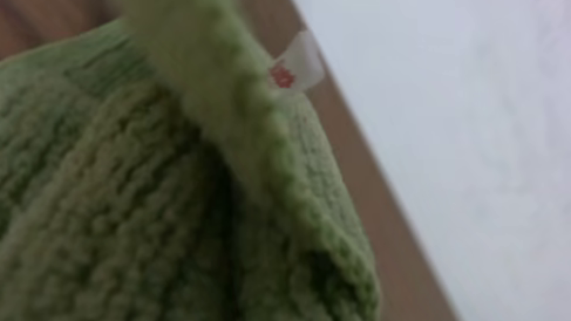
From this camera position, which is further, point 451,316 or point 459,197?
point 451,316

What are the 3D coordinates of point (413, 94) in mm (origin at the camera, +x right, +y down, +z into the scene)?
(93, -48, 272)

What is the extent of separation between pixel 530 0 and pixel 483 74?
0.05 meters

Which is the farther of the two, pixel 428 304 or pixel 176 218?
pixel 428 304

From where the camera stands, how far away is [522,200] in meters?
0.28

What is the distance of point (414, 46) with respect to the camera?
25.0 centimetres

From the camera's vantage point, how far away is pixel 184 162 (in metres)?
0.07

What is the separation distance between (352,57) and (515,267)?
9.28 inches

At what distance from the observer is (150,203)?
6.4cm

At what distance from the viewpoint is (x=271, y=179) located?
0.07m

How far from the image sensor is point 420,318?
33.2 cm

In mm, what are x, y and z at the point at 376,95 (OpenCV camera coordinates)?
(70, -49, 287)

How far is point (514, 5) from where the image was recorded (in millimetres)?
205

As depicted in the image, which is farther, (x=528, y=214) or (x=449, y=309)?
(x=449, y=309)

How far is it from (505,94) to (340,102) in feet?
0.36

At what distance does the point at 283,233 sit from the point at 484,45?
0.710 feet

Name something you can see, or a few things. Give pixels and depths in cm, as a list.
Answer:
- cloth (153,226): 6.3 cm

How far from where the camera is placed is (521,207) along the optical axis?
0.930 ft
